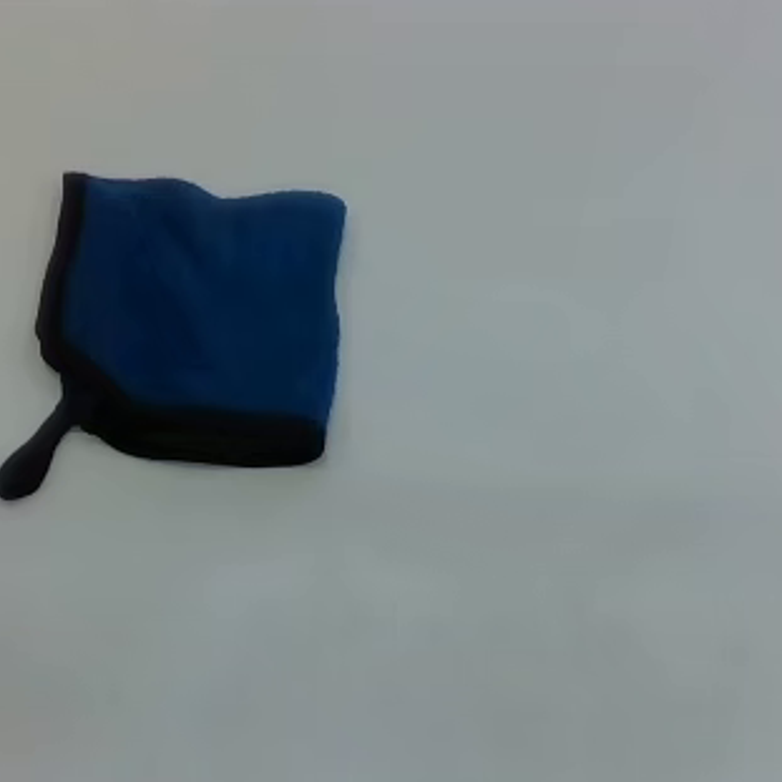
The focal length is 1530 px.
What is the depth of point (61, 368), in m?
0.552
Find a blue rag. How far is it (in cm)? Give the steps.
Position in the image: (189, 310)
Endpoints: (38, 335), (336, 355)
Apparent size = √((336 − 38)² + (355 − 335)²) = 299 px
True size ≈ 10.9 cm
Depth = focal length × true size ÷ apparent size = 1530 × 10.9 ÷ 299 = 55.8 cm
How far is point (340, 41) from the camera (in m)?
0.635
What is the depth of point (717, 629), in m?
0.516
